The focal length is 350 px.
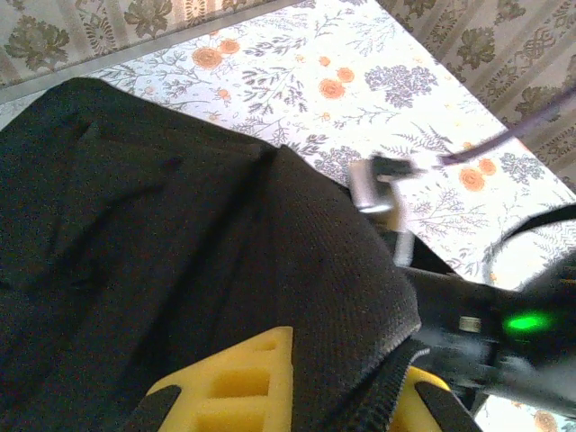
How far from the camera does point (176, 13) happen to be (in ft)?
1.639

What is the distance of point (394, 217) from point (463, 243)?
0.281m

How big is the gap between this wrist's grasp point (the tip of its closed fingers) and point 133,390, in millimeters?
194

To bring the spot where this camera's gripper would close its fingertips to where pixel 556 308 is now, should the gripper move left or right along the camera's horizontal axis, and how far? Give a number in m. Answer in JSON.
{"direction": "right", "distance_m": 0.093}

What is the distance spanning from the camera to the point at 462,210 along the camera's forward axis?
46.8cm

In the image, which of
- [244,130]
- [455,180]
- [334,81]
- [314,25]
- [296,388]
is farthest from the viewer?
[314,25]

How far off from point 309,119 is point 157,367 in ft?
1.168

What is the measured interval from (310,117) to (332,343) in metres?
0.436

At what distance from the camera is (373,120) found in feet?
1.648

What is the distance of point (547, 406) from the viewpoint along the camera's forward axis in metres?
0.162

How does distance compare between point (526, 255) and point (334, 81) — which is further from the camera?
point (334, 81)

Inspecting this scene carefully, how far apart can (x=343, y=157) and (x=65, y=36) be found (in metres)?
0.377

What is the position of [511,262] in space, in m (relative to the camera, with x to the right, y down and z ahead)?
(0.285, 0.059, 0.449)

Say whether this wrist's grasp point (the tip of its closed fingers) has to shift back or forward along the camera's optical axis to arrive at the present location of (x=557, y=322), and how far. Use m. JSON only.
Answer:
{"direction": "forward", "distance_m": 0.030}

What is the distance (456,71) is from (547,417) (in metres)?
0.547

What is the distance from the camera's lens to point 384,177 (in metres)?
0.216

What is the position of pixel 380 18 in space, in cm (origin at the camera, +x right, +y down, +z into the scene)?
(15.4, -34.3, 60.2)

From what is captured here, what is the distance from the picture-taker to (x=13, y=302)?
0.820 feet

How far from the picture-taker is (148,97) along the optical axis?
0.442 meters

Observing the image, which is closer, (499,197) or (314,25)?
(499,197)

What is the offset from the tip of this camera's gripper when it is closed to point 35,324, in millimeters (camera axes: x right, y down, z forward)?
(-186, 44, 157)

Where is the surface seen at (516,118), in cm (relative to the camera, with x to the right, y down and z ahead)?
(38.5, -16.8, 59.3)

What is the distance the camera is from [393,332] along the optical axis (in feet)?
0.245

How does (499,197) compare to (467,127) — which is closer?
(499,197)

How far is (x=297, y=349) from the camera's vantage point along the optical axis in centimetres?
7.7

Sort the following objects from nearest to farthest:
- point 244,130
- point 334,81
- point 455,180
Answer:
point 244,130 → point 455,180 → point 334,81
